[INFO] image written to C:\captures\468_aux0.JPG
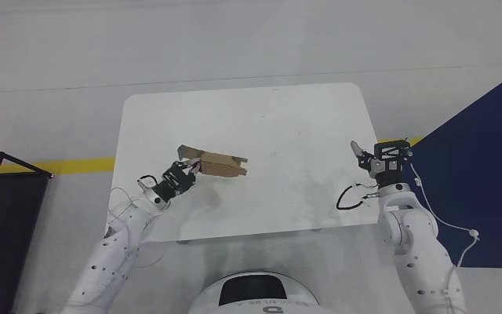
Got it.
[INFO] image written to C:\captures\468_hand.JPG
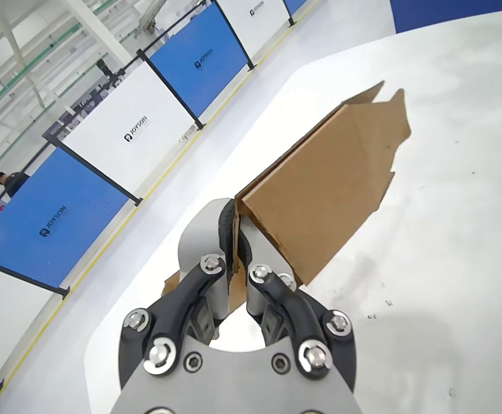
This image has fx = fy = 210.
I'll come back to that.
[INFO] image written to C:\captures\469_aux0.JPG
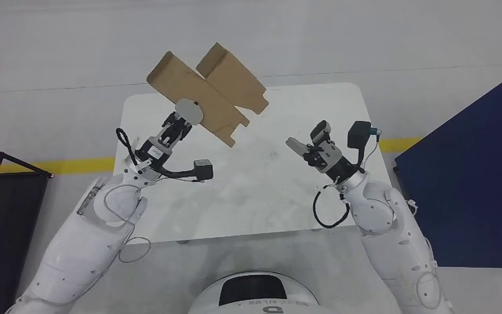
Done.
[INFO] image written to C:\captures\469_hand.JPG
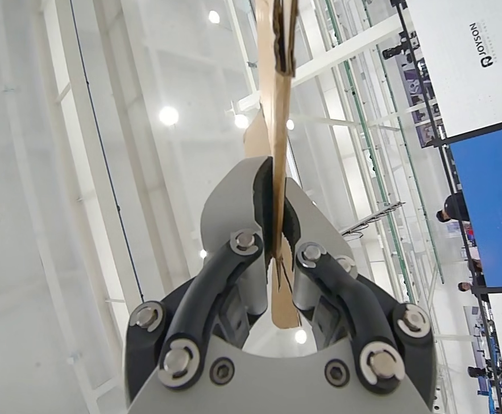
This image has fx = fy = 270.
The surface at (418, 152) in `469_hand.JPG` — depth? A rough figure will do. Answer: 25 ft
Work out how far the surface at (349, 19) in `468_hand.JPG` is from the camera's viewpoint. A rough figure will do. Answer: 8 ft
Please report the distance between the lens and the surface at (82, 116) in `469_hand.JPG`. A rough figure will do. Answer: 14 ft
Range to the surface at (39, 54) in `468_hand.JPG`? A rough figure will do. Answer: 16 ft
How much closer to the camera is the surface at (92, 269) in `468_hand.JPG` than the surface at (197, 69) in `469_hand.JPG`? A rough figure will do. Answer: 10 ft
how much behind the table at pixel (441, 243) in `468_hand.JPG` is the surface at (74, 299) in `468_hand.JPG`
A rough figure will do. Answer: 6 ft
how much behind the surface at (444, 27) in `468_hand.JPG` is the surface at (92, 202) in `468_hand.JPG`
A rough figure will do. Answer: 6 ft
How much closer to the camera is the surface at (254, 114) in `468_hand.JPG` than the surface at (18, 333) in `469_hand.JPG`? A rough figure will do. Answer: 3 ft
